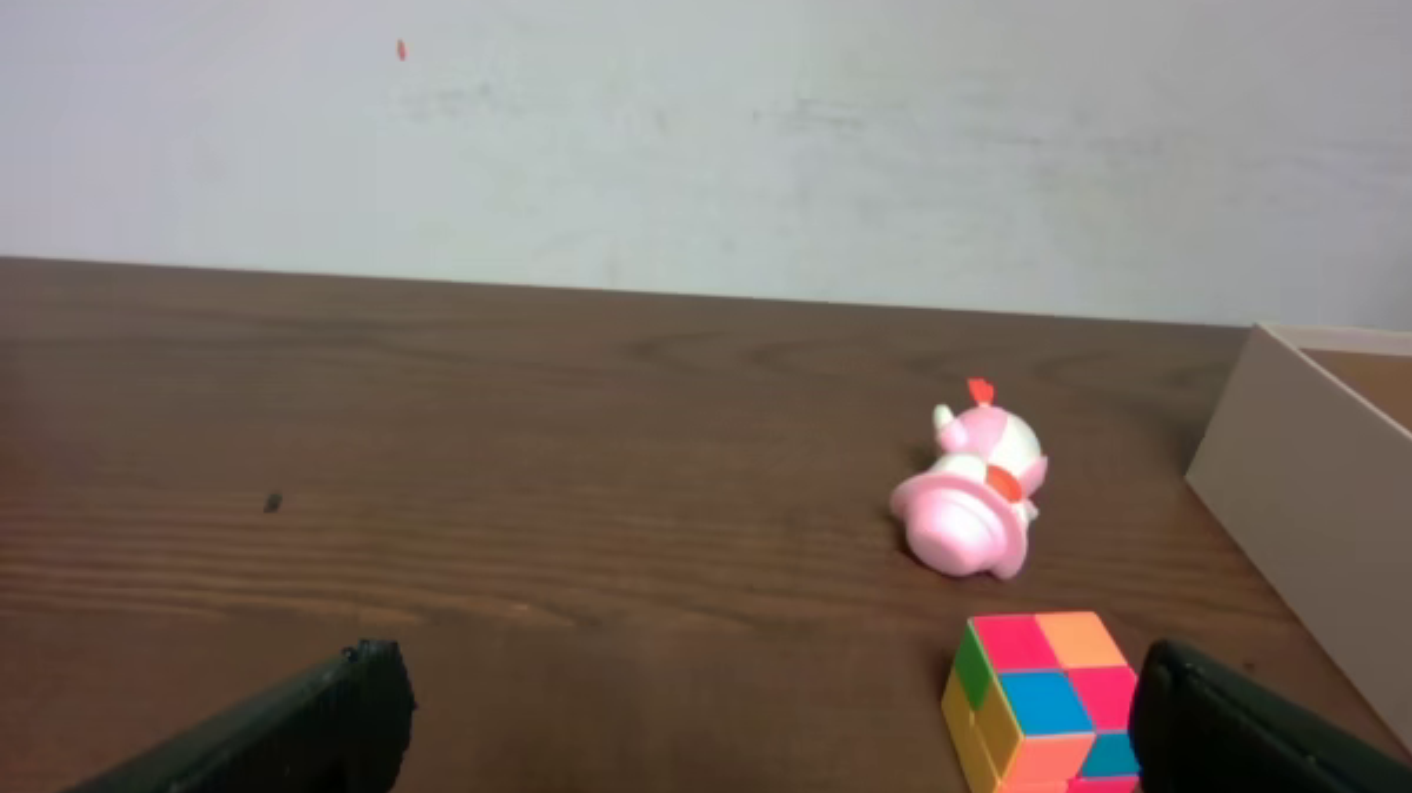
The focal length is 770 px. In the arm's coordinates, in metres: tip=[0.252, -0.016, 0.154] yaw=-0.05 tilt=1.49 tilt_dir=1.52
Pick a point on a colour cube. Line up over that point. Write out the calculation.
Colour cube: pixel (1038, 692)
Spot straight below the gripper: below the picture
Gap right in the picture ≈ 0.102 m
Gap up in the picture ≈ 0.101 m
Picture right, in the arm's axes = (cos(yaw), sin(yaw)) = (cos(-0.05), sin(-0.05)) = (0.999, -0.050)
Picture up, in the arm's axes = (-sin(yaw), cos(yaw)) = (0.050, 0.999)
Move = gap right × picture right + gap up × picture up = 0.102 × (0.999, -0.050) + 0.101 × (0.050, 0.999) = (0.107, 0.096) m
New position = tip + move = (0.252, -0.016) + (0.107, 0.096) = (0.359, 0.080) m
Length of the move = √(0.107² + 0.096²) = 0.144 m
Already lined up (within 0.02 m)? 0.144 ≥ 0.02, so no
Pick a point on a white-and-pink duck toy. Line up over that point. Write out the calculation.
White-and-pink duck toy: pixel (966, 507)
Spot straight below the gripper: below the picture
Gap right in the picture ≈ 0.103 m
Gap up in the picture ≈ 0.206 m
Picture right, in the arm's axes = (cos(yaw), sin(yaw)) = (cos(-0.05), sin(-0.05)) = (0.999, -0.050)
Picture up, in the arm's axes = (-sin(yaw), cos(yaw)) = (0.050, 0.999)
Move = gap right × picture right + gap up × picture up = 0.103 × (0.999, -0.050) + 0.206 × (0.050, 0.999) = (0.113, 0.201) m
New position = tip + move = (0.252, -0.016) + (0.113, 0.201) = (0.365, 0.185) m
Length of the move = √(0.113² + 0.201²) = 0.231 m
Already lined up (within 0.02 m)? 0.231 ≥ 0.02, so no
